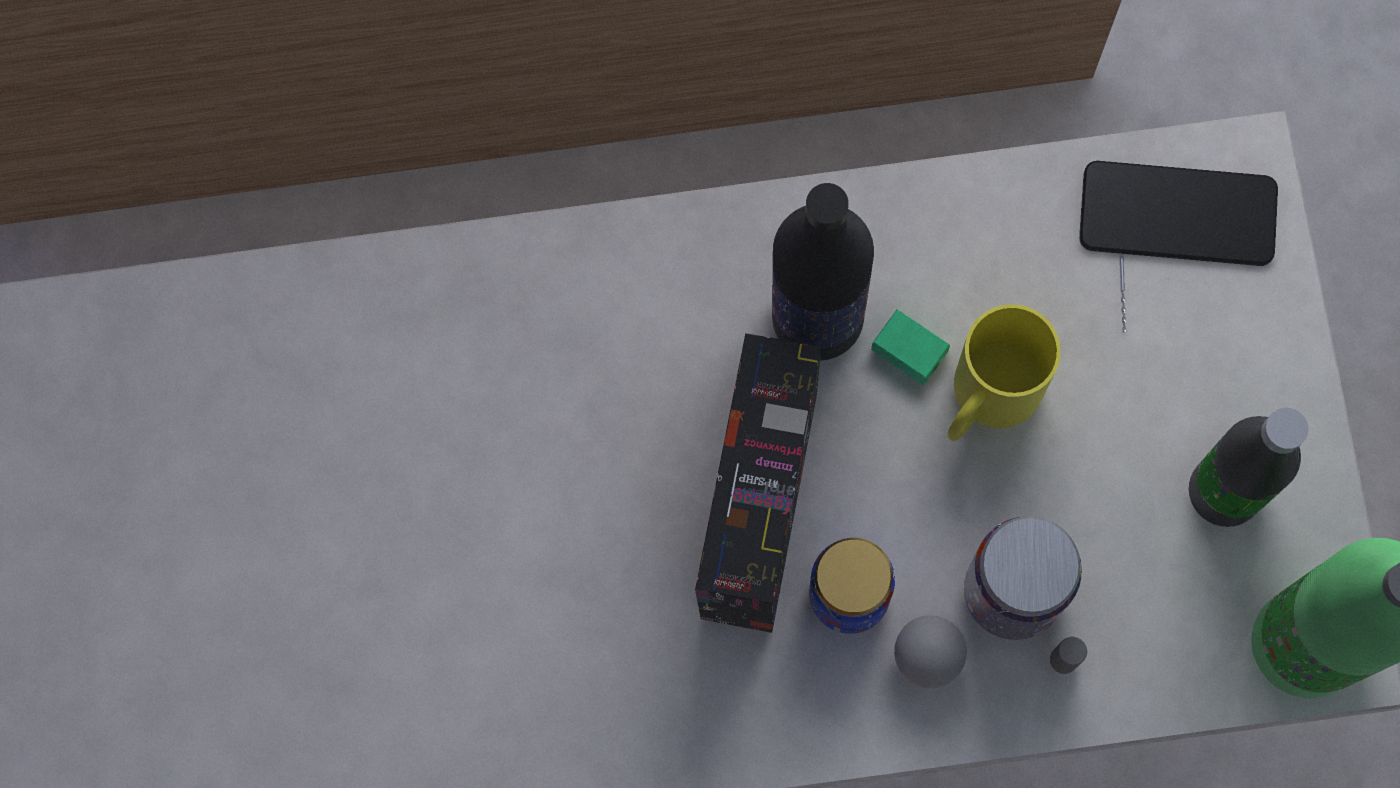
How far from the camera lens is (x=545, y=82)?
2.655 metres

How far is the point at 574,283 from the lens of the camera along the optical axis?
77.25 inches

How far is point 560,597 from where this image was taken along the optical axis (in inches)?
74.87

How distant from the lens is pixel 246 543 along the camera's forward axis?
6.295 ft

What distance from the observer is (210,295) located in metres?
1.968

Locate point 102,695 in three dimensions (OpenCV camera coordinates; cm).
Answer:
(-47.9, 24.2, 189.3)

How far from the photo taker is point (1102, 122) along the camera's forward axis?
2865 mm

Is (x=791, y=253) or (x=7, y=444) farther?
(x=7, y=444)

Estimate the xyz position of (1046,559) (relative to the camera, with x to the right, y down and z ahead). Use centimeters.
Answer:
(25.9, 12.4, 176.9)

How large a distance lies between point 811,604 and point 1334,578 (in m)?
0.428

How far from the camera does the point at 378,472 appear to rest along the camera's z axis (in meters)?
1.929

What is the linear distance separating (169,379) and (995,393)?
0.679 metres

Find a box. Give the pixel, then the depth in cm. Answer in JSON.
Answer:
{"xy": [758, 483], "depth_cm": 175.6}

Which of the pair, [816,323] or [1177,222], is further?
[1177,222]

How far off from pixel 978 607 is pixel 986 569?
0.237ft

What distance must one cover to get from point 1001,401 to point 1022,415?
63 mm

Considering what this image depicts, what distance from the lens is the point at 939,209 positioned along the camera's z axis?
1968 mm

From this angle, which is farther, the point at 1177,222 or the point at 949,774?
the point at 949,774
